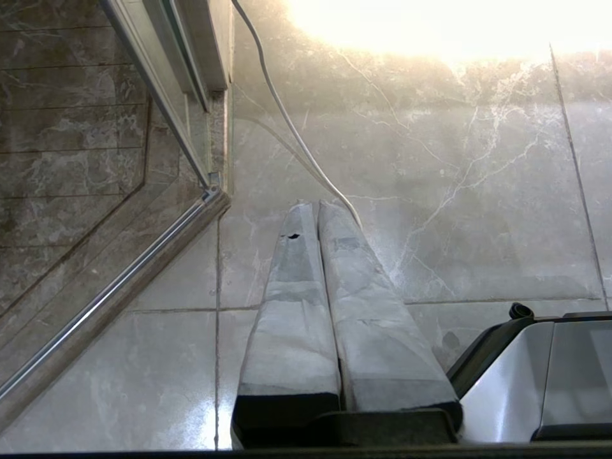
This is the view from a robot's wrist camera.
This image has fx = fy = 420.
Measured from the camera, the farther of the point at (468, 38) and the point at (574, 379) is the point at (468, 38).
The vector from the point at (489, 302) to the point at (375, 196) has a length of 0.23 m.
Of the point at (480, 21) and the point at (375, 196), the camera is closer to the point at (375, 196).
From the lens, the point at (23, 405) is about 0.52 m away.
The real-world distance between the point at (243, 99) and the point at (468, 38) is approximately 0.41 m.
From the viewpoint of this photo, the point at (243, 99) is 0.69 m away.
